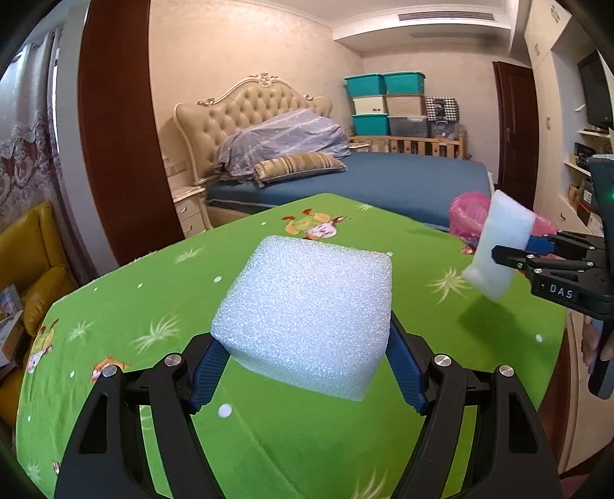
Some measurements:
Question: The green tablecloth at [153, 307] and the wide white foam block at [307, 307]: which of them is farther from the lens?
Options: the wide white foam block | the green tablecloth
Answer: the green tablecloth

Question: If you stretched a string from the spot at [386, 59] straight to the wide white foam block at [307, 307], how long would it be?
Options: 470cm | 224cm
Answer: 470cm

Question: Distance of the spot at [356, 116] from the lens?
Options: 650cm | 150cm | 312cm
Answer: 312cm

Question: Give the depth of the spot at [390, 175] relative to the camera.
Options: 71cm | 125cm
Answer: 125cm

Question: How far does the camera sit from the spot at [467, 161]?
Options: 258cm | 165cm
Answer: 165cm

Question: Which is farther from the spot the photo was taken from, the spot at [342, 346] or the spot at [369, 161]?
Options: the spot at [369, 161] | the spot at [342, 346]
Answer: the spot at [369, 161]

